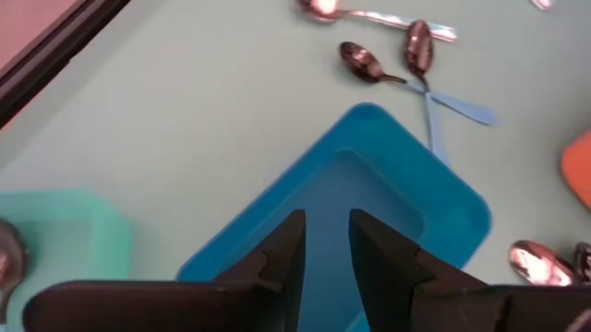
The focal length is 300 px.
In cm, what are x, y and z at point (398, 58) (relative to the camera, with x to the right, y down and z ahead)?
(10.4, -11.5, 31.0)

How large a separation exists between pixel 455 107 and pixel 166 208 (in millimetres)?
289

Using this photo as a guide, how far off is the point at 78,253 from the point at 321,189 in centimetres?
19.9

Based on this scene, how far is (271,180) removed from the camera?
0.262 meters

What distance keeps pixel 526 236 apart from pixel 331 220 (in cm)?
18.4

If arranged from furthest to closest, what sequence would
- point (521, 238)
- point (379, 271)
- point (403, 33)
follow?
1. point (403, 33)
2. point (521, 238)
3. point (379, 271)

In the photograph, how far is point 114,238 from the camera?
0.236 m

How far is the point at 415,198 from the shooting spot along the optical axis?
26.2 cm

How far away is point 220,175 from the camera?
0.259 m

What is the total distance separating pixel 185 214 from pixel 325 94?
16.9 centimetres

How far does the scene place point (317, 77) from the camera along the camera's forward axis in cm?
29.4

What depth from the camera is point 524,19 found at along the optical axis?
34.1 centimetres

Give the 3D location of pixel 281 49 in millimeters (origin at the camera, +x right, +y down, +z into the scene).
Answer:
(-17, -120, 299)

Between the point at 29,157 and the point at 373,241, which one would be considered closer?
the point at 373,241

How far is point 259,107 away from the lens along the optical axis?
28.0 centimetres

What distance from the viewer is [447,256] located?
8.96 inches

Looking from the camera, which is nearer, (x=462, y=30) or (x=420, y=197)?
(x=420, y=197)

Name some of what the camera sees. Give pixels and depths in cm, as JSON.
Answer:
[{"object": "teal bin", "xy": [64, 230], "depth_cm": 23.4}]
